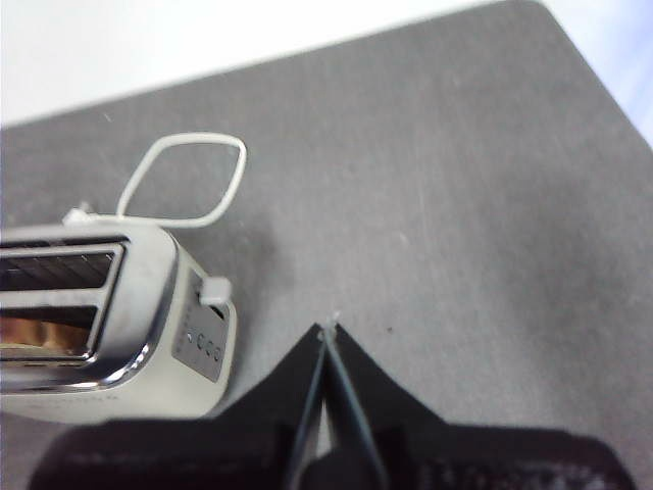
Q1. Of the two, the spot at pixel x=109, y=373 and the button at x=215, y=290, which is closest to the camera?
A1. the spot at pixel x=109, y=373

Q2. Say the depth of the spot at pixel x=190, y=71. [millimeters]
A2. approximately 786 millimeters

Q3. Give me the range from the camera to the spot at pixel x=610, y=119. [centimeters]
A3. approximately 60.8 centimeters

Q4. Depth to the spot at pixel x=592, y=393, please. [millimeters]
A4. approximately 456 millimeters

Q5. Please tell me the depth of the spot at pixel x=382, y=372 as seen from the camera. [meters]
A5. approximately 0.098 meters

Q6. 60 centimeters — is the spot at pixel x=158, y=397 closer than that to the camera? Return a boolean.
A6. true

